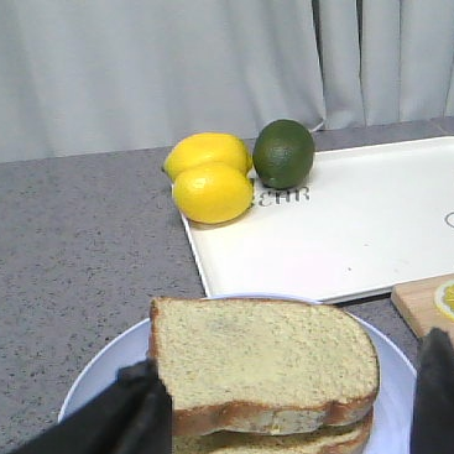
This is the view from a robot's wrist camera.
**Question:** What distance separates the bread at x=251, y=365 from the camera in centimetres? Round it. Just the number.
**Answer:** 36

**Question:** What would you say the width of the yellow lemon at x=213, y=192 is in centimetres? Round it. Just the number.
**Answer:** 8

